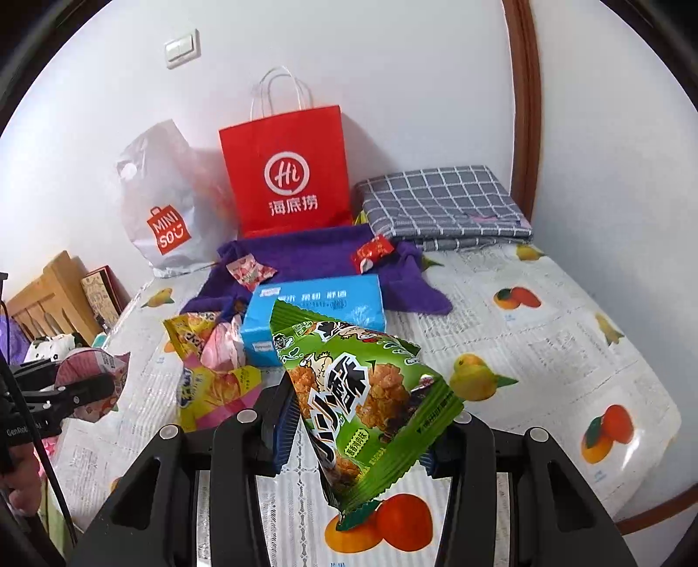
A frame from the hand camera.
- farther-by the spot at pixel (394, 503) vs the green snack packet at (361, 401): 9.3 cm
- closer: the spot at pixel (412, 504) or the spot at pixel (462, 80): The spot at pixel (412, 504)
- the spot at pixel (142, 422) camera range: 22.2 cm
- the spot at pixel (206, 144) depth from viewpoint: 47.4 cm
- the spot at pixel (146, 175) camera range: 34.7 cm
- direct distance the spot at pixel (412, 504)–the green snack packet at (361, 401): 16.8 cm
